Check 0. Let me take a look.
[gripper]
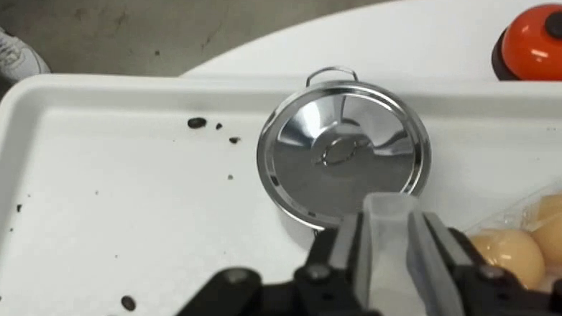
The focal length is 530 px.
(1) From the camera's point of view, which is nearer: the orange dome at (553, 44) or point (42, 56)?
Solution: orange dome at (553, 44)
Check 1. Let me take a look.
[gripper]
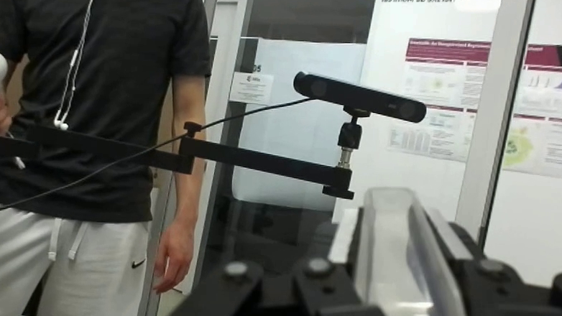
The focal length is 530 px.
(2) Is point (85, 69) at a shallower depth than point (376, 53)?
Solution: Yes.
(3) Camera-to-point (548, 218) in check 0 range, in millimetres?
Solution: 291
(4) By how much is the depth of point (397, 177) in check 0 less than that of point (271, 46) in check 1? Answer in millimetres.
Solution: 3050
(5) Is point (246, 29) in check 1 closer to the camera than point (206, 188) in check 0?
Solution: No.
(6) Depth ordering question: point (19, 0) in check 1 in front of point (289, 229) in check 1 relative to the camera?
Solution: Yes.
